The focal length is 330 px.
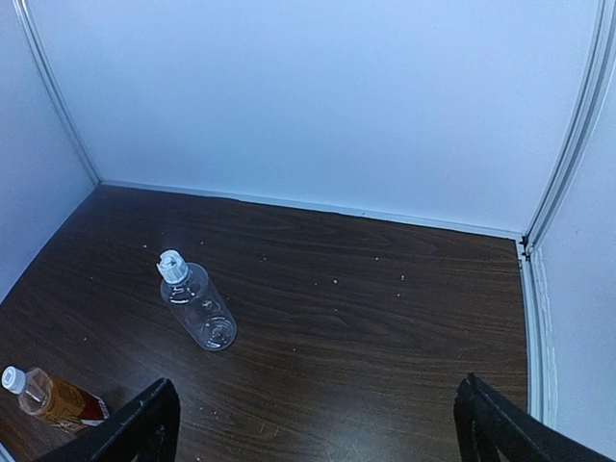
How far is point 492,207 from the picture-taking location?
0.560 metres

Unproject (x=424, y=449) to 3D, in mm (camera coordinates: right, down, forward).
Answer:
(142, 280, 333)

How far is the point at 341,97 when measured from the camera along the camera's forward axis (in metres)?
0.511

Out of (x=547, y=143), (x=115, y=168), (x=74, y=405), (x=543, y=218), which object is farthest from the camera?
(x=115, y=168)

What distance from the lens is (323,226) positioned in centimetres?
62.9

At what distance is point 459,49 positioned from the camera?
396 mm

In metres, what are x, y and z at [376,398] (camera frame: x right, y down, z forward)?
(0.086, 0.227, 0.392)

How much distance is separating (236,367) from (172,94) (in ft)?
1.757

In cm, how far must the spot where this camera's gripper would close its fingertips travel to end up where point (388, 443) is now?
34.7

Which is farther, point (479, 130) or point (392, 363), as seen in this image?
point (479, 130)

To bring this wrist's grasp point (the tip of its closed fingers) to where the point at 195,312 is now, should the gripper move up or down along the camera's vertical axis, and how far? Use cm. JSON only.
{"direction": "down", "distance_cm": 4.9}

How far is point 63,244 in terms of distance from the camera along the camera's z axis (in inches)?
26.42

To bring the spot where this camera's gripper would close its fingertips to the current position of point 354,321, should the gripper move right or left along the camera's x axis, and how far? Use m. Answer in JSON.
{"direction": "right", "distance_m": 0.062}

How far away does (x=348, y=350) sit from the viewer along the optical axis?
44.8 centimetres

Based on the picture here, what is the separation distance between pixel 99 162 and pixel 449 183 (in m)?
0.934

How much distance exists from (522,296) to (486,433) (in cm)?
50.6

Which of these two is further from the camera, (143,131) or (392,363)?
(143,131)

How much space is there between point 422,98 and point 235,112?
13.51 inches

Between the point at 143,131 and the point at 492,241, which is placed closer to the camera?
the point at 492,241

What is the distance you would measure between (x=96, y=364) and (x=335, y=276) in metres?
0.450

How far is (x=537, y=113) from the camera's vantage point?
413mm

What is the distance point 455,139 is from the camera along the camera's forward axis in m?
0.497

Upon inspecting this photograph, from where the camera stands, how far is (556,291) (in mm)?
441

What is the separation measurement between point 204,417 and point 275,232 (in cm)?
36.2

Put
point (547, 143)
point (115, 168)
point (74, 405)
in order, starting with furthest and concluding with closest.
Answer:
point (115, 168) → point (547, 143) → point (74, 405)

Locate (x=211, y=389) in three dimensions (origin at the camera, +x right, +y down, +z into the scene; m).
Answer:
(-0.147, 0.231, 0.418)

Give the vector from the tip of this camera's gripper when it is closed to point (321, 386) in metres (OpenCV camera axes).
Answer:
(0.011, 0.161, 0.321)
